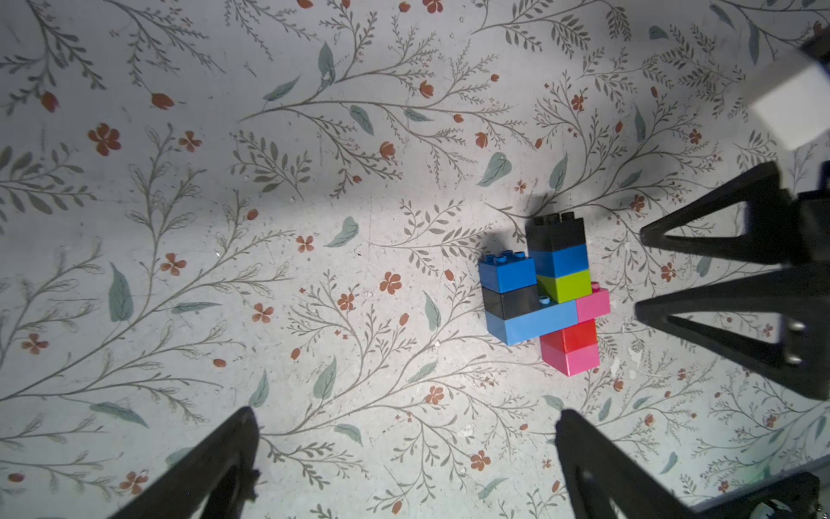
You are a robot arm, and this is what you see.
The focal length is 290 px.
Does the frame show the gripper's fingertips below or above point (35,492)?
above
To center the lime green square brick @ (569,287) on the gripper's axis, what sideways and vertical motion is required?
right by 4.7 inches / down by 1.3 inches
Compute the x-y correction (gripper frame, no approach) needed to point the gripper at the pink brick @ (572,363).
right by 4.9 inches / down by 3.4 inches
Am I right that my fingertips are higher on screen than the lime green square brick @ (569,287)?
no
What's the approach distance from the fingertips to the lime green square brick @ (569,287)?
5.2 inches
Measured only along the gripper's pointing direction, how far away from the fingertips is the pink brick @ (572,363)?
4.3 inches
